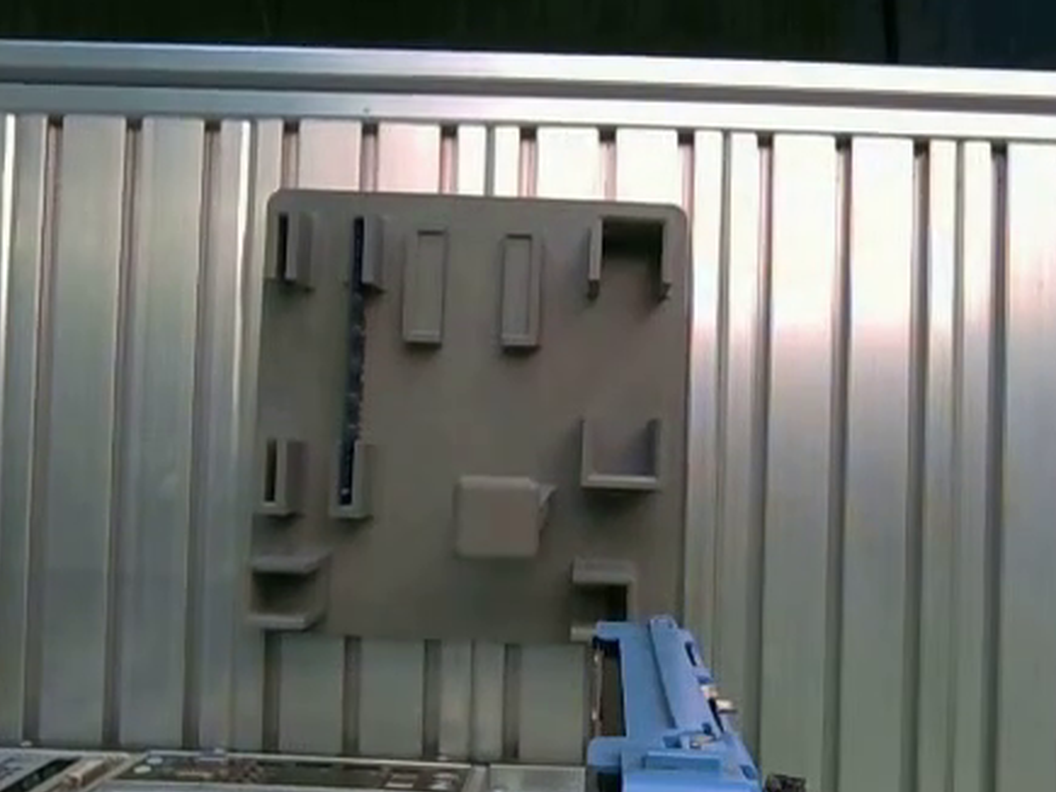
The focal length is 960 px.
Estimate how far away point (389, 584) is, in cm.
46.4
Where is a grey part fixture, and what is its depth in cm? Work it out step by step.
Location: (474, 363)
Edges: (464, 636), (479, 199)
Apparent span = sqrt((479 - 464)^2 + (636 - 199)^2) = 437 px
Real span ≈ 21.2 cm
Distance = focal length * real span / apparent span = 960 * 21.2 / 437 = 46.6 cm
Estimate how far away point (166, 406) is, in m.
0.473
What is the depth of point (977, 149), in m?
0.483
